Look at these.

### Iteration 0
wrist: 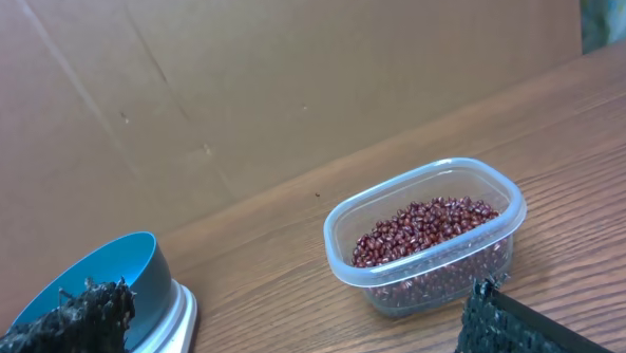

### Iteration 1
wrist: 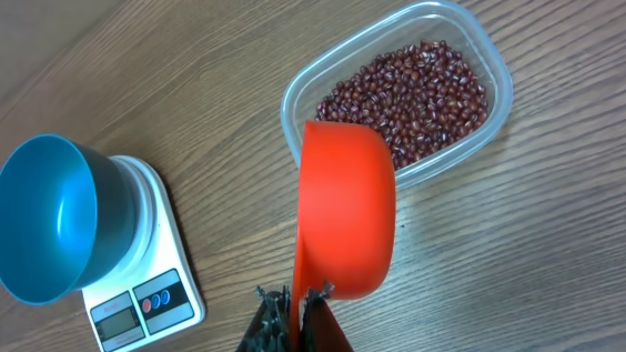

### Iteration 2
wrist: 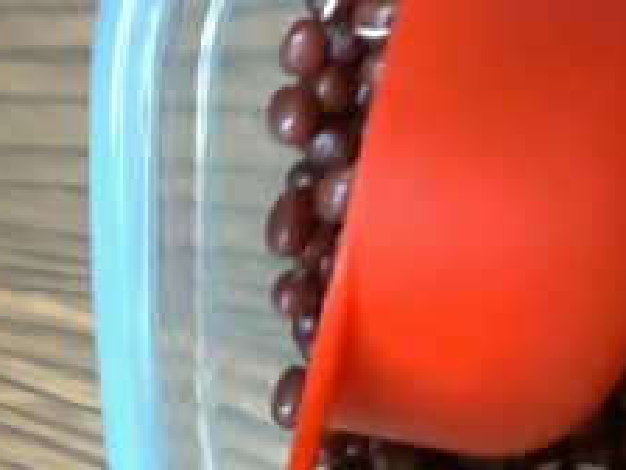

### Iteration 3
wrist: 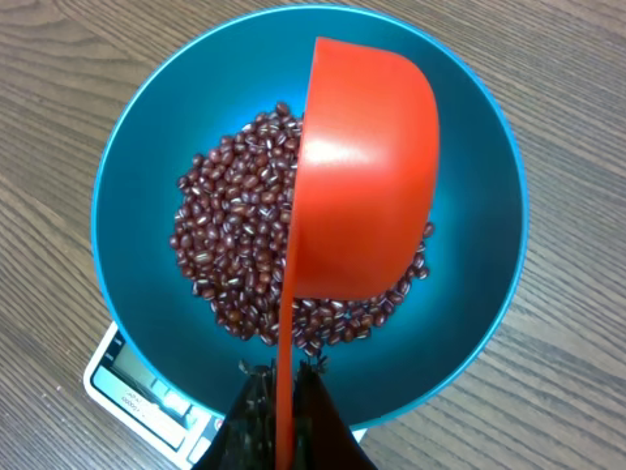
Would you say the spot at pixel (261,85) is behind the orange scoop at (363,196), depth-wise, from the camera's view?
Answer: Yes
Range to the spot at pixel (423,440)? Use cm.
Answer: 23.8
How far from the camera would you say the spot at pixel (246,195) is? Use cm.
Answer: 20.8
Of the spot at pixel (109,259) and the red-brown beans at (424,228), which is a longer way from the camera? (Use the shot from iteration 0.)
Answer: spot at pixel (109,259)
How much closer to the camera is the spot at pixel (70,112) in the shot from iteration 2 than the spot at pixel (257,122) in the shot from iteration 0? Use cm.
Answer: 41.8
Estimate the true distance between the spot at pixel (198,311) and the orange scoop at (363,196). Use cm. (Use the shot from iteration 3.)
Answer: 13.0
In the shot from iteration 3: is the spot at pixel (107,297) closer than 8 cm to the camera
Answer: No
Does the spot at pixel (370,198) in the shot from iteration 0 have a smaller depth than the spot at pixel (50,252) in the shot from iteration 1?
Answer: Yes
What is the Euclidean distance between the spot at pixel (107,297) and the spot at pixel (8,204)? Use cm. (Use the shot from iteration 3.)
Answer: 18.7
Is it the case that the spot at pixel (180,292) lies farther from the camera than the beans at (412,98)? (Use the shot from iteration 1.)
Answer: Yes
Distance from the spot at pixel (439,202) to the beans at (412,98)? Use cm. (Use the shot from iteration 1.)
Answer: 9.3
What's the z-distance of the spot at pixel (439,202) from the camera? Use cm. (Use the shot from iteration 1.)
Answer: 31.1
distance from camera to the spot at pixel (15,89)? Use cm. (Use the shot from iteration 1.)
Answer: 55.5
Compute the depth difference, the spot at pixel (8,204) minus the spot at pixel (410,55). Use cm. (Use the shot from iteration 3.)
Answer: 11.0
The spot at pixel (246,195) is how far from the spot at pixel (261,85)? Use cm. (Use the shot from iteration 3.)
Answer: 5.5
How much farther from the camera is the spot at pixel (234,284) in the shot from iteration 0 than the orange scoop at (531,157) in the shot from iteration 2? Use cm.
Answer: 33.8
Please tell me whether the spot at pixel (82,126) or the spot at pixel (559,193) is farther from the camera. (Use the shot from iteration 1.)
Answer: spot at pixel (82,126)
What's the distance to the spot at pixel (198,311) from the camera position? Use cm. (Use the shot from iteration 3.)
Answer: 20.3
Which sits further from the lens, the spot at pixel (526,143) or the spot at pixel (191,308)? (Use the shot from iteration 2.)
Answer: spot at pixel (191,308)
